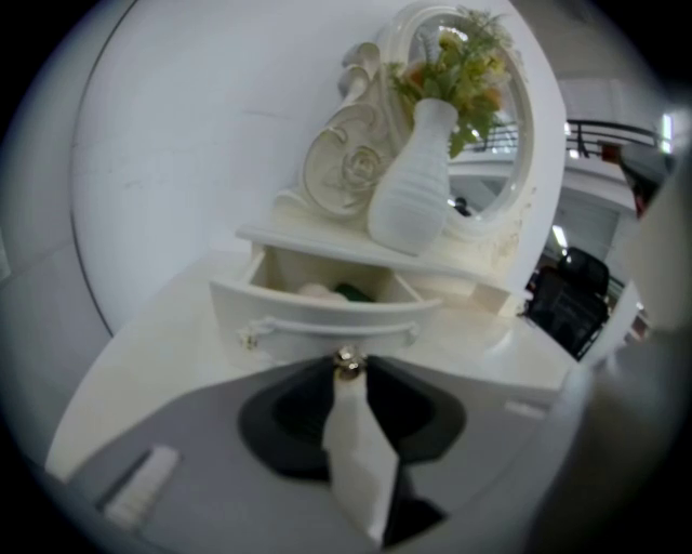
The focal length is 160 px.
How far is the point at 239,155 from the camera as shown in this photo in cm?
20.0

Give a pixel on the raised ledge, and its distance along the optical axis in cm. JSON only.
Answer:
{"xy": [314, 238], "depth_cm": 14.7}

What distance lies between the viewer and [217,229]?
24.4cm

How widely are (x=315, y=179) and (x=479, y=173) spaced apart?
12.624 ft

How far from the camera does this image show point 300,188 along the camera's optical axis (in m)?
0.222

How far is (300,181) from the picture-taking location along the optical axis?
21.6 centimetres

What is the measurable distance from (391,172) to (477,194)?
4.630m

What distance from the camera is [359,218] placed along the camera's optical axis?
0.255 m

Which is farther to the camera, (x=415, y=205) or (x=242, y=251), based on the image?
(x=242, y=251)

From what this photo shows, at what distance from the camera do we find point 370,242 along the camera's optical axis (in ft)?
0.643

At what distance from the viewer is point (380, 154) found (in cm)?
21.1

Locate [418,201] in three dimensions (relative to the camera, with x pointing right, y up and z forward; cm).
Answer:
(7.5, 7.9, 15.4)

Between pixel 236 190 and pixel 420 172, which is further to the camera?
pixel 236 190

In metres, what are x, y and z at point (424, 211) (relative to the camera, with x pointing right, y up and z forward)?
(0.081, 0.070, 0.157)

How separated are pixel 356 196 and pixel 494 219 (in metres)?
0.386

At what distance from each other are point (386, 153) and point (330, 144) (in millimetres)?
87

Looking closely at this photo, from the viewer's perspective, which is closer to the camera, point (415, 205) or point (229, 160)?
point (415, 205)

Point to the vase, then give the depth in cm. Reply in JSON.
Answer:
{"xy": [417, 183], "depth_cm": 15.0}

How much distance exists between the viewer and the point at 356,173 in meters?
0.210
